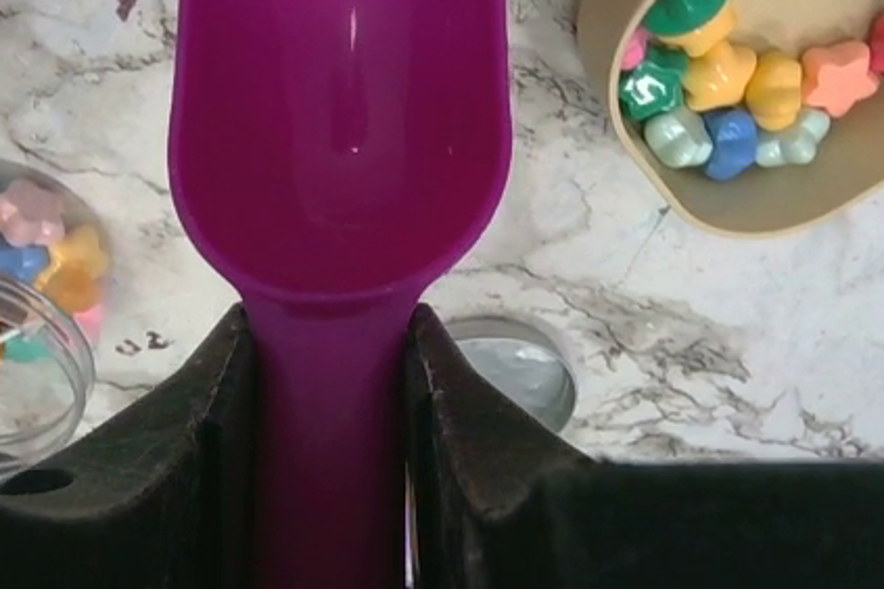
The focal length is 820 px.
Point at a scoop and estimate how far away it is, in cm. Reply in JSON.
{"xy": [339, 113], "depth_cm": 15.5}
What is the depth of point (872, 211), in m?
0.301
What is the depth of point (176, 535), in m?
0.068
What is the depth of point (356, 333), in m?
0.123
